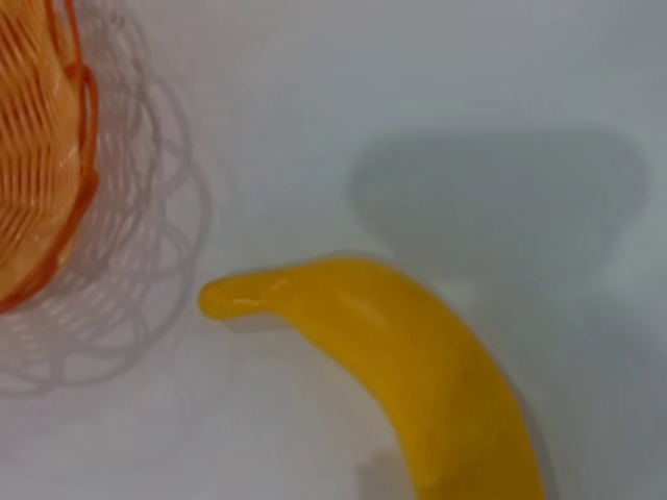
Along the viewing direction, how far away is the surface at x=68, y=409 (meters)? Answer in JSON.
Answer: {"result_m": 0.203}
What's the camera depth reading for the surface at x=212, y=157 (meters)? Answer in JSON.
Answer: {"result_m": 0.225}
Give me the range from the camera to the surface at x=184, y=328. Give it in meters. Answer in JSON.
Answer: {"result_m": 0.210}
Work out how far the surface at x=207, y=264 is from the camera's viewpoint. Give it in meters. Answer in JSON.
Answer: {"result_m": 0.216}
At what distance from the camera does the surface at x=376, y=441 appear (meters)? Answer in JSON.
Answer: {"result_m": 0.202}
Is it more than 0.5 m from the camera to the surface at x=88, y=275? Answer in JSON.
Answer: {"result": false}
